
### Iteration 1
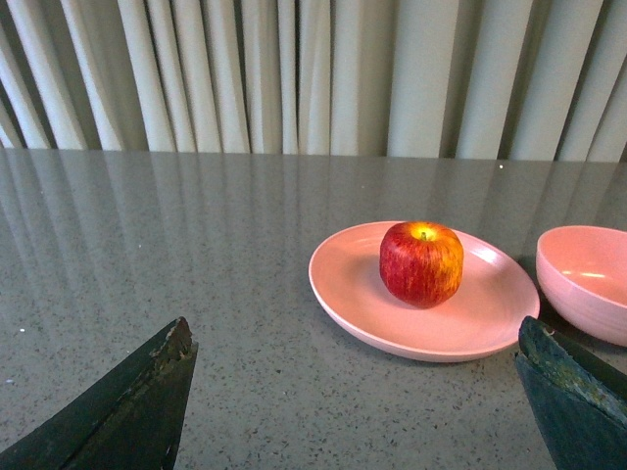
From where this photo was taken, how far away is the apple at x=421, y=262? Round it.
0.30 meters
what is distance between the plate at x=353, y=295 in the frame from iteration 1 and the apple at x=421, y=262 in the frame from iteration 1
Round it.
0.07 meters
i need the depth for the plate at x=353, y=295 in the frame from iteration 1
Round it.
0.35 meters

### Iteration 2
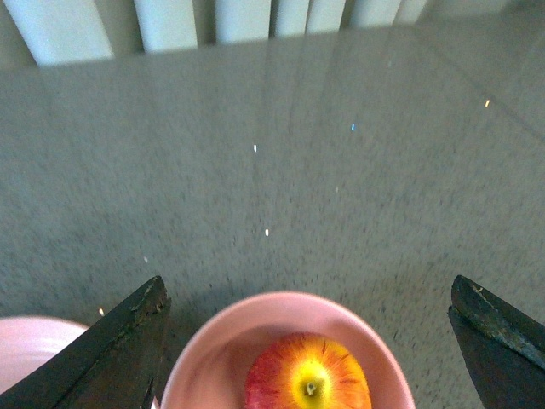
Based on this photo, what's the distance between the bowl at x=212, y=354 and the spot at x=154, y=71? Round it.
0.37 meters
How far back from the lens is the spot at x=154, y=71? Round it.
0.43 meters
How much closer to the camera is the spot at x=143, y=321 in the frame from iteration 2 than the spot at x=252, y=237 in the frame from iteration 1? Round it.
0.37 meters
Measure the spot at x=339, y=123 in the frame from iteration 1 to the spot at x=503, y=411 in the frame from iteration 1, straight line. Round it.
0.54 meters
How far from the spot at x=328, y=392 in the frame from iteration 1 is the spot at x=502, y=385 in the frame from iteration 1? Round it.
0.12 meters
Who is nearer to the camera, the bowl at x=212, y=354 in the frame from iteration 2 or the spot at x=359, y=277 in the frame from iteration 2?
the bowl at x=212, y=354 in the frame from iteration 2
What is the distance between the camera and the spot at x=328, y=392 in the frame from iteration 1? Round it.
0.26 meters
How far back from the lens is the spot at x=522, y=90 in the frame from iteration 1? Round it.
0.67 meters
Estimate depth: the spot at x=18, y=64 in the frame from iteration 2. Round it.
0.41 meters
